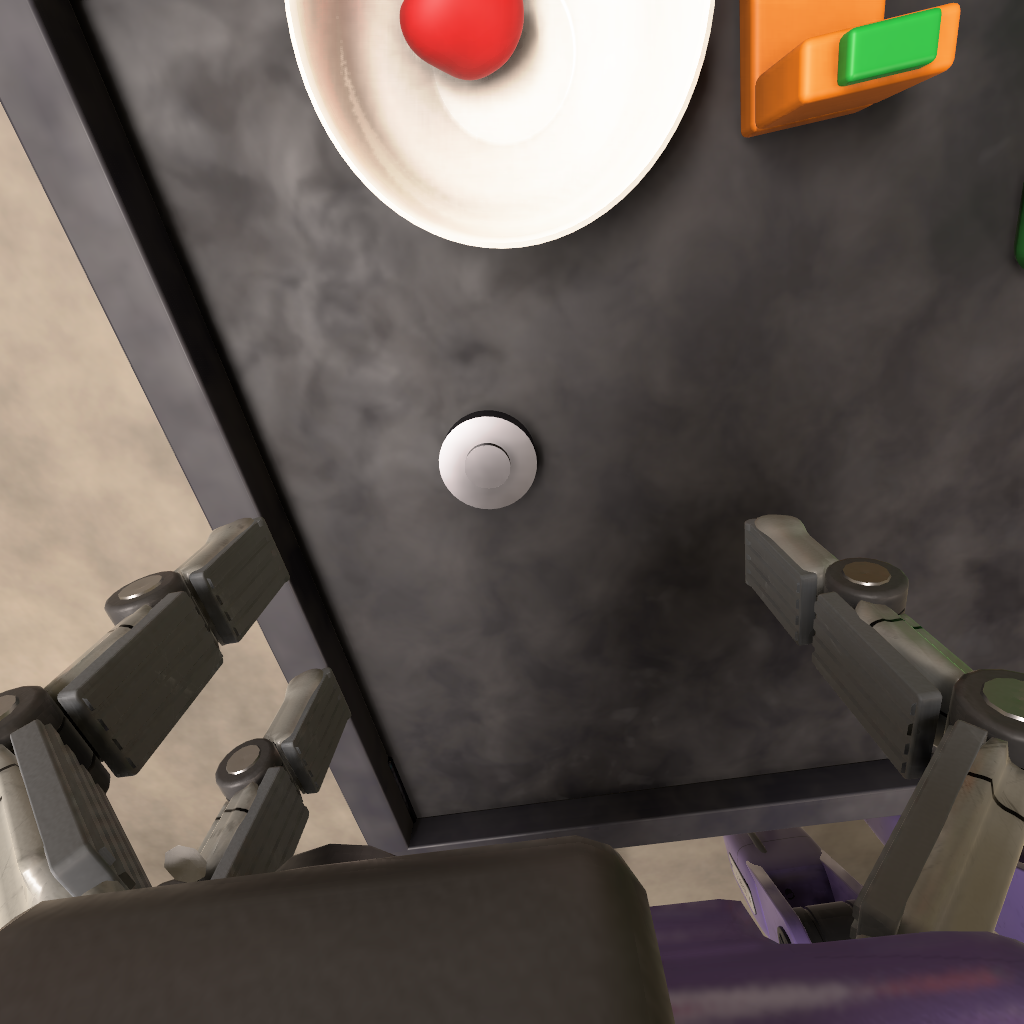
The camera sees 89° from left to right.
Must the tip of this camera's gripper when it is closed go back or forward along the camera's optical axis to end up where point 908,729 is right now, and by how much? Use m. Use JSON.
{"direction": "back", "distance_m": 0.066}

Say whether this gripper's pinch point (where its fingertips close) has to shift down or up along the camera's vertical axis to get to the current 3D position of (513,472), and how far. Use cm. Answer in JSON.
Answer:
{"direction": "up", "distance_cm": 4.3}

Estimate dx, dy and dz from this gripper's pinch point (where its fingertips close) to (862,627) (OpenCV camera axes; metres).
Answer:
(0.064, 0.000, -0.054)

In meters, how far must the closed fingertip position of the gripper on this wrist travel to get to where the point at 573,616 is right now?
0.189

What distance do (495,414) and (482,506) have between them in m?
0.051

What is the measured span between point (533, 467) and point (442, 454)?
4.8cm

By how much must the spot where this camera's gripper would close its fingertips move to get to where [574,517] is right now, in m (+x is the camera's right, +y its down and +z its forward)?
(0.034, -0.019, 0.150)

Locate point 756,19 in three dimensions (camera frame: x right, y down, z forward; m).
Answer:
(0.093, -0.187, 0.197)

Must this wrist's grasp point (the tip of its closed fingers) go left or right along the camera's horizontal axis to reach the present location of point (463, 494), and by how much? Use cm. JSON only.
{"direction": "left", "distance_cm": 2.9}

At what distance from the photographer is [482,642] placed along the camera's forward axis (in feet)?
1.120

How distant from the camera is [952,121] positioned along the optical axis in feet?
0.729

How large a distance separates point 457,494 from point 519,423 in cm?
5.1

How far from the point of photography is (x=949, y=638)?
338 millimetres

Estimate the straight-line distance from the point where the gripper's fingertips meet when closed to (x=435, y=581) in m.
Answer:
0.177

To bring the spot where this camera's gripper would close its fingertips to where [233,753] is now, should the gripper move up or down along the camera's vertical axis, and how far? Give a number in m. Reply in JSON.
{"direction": "down", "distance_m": 0.042}

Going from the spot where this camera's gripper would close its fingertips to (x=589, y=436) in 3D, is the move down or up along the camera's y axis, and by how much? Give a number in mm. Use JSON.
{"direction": "up", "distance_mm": 63}

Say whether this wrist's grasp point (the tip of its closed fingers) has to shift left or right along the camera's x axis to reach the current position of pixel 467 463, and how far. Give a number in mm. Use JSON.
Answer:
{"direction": "left", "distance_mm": 26}

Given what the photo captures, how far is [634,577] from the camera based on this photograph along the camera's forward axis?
1.049 ft

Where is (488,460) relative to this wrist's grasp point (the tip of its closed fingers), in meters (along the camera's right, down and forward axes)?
(-0.015, -0.049, 0.118)

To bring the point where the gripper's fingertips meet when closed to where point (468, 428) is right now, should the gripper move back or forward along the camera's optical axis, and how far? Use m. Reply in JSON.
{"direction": "forward", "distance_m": 0.115}
